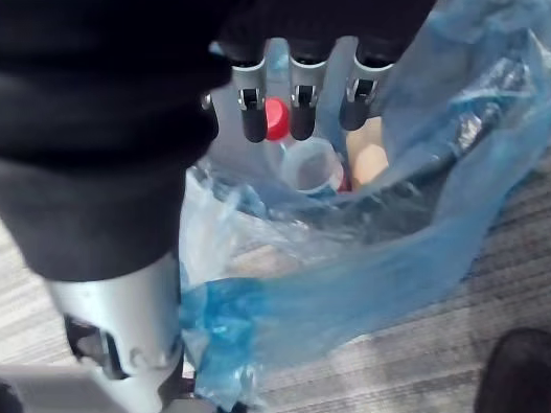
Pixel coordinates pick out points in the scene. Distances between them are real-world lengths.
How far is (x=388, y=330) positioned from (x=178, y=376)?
1.162 ft

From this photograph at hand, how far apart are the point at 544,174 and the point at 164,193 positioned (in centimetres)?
48.6

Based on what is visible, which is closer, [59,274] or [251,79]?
[59,274]

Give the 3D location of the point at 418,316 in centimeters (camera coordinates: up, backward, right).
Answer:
(-14.2, -40.9, 18.5)

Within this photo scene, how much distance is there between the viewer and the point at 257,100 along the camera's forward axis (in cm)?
16.3

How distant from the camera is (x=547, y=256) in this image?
36.9 centimetres

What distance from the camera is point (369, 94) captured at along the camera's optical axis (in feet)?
0.515

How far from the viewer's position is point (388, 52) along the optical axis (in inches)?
3.64

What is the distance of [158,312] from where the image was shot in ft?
0.332

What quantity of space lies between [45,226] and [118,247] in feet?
0.043

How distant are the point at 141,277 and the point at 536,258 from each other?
45.1 centimetres

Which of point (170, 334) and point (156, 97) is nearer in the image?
point (156, 97)

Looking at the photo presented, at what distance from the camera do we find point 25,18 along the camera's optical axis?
32 mm

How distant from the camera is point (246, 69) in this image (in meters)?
0.138

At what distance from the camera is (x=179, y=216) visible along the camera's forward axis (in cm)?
7.6

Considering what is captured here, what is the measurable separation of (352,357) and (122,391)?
1.228 feet

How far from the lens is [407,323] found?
412mm

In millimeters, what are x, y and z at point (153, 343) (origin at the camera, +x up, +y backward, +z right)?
(-48, -109, -42)

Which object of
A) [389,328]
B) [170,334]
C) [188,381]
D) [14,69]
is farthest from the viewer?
[389,328]

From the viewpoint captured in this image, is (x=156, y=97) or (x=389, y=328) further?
(x=389, y=328)

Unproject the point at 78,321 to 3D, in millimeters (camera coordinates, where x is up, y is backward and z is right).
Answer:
(-32, -86, -54)

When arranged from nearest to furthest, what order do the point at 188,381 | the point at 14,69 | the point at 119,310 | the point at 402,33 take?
1. the point at 14,69
2. the point at 402,33
3. the point at 119,310
4. the point at 188,381
